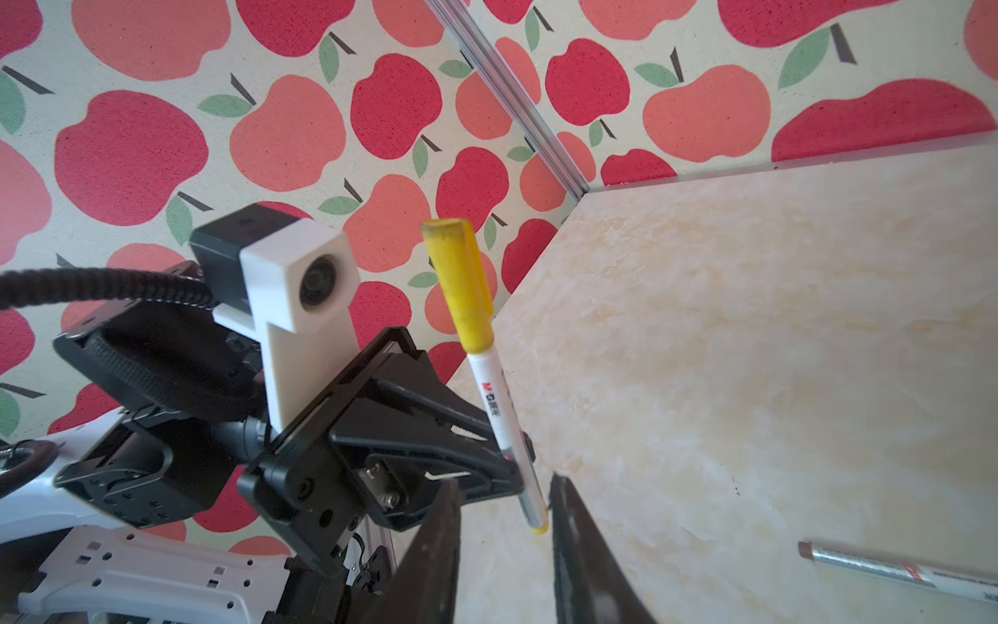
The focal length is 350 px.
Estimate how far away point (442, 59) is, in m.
0.680
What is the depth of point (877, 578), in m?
0.211
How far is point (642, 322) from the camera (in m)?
0.455
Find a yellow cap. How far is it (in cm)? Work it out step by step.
Pixel: (448, 235)
Edges: (443, 219), (488, 348)
Size in pixels = √((488 − 443)² + (348 − 219)²) = 137 px
Real size ≈ 4.1 cm
Distance from the camera = focal length × real size / size in pixels = 350 × 4.1 / 137 = 10.5 cm
